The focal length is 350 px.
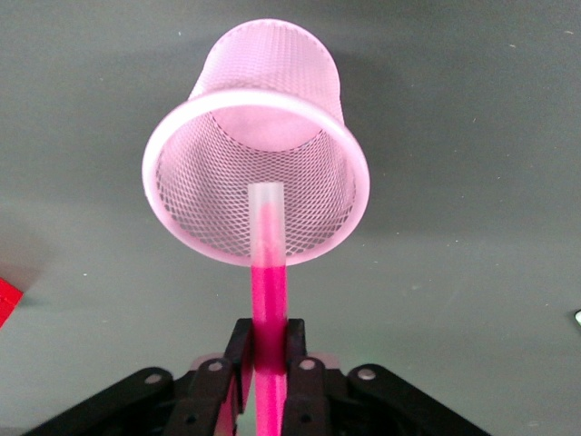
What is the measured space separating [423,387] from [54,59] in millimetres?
574

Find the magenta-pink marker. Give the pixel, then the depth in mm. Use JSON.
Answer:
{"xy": [270, 282], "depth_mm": 144}

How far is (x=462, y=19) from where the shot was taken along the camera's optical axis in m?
0.18

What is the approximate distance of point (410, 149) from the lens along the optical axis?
0.24 metres

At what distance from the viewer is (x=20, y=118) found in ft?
0.74

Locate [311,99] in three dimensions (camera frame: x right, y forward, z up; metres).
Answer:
(0.007, 0.123, 0.043)

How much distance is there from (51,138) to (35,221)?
0.306 ft

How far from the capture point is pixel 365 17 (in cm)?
18.3

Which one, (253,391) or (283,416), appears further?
(253,391)

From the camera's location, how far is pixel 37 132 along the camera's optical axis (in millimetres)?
232

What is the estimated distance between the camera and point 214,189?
192 mm

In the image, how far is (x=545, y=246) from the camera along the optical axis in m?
0.30

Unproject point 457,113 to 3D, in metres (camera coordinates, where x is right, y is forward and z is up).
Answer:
(0.103, 0.219, 0.068)

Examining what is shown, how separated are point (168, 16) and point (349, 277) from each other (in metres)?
0.25

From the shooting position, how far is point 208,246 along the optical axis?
167 mm

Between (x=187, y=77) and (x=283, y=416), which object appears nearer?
(x=283, y=416)

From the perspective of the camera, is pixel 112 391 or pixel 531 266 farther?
pixel 531 266

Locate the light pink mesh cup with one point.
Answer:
(272,74)

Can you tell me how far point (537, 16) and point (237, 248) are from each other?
19.5cm
